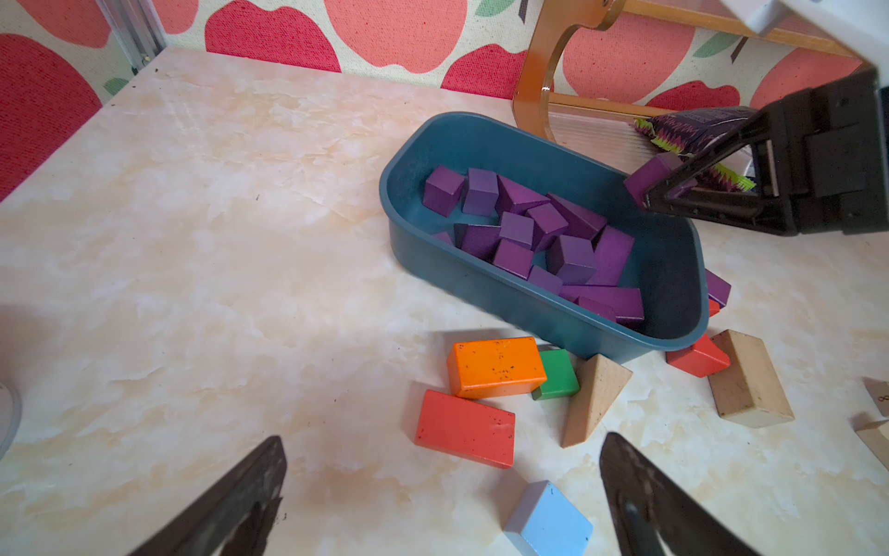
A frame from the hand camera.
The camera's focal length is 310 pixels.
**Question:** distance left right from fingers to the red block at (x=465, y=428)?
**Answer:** 1.6 centimetres right

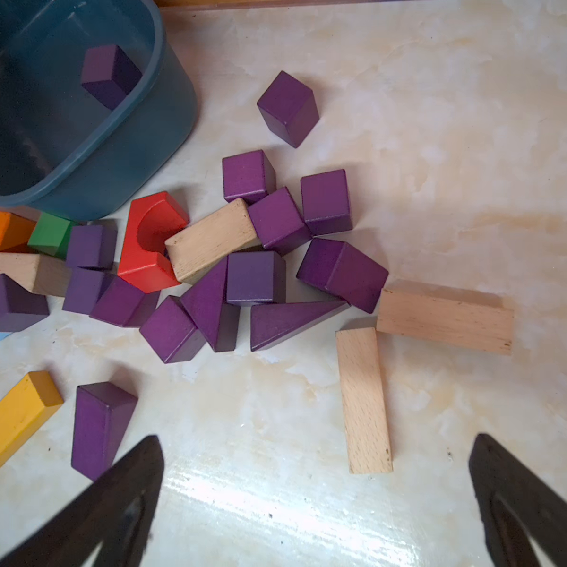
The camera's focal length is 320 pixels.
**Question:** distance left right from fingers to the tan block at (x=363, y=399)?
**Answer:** 2.9 centimetres right

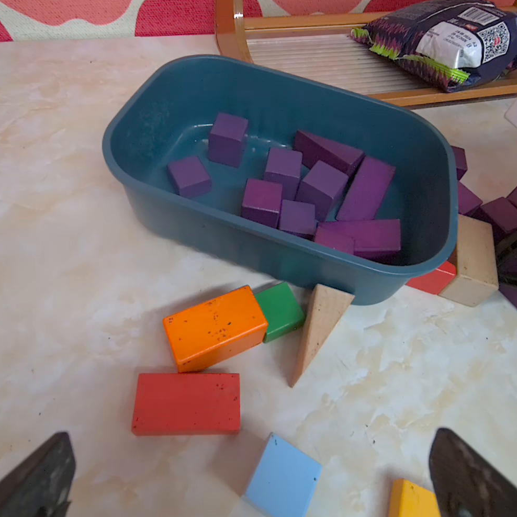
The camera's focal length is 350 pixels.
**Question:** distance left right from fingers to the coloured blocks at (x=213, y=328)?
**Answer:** 2.1 centimetres left

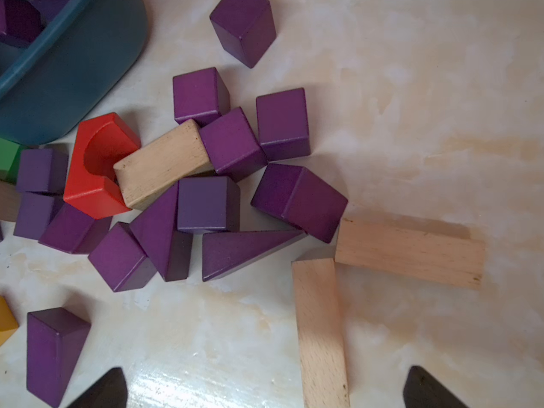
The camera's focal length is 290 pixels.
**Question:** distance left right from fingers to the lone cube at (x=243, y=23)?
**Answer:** 1.4 centimetres left

